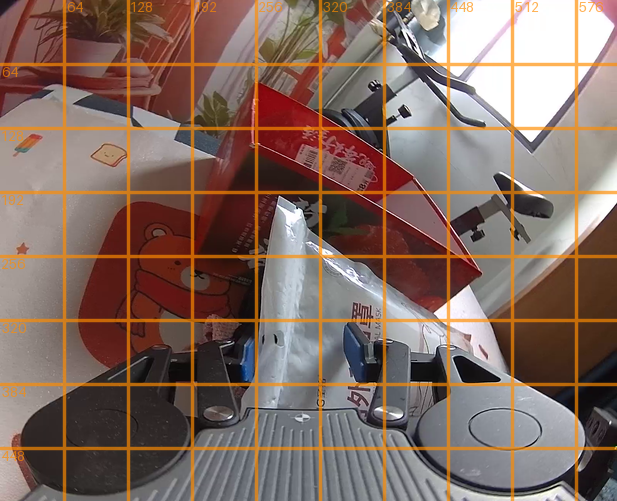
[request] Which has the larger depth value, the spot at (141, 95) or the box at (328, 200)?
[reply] The spot at (141, 95).
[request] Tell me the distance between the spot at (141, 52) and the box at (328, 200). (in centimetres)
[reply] 61.1 centimetres.
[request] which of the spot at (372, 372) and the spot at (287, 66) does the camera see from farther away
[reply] The spot at (287, 66).
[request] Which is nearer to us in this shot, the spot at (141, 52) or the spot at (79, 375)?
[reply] The spot at (79, 375).
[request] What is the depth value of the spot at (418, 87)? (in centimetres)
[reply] 110.9 centimetres.
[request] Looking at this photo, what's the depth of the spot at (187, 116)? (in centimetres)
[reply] 67.1 centimetres.
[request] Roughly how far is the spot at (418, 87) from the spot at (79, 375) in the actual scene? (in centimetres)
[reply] 149.4 centimetres.
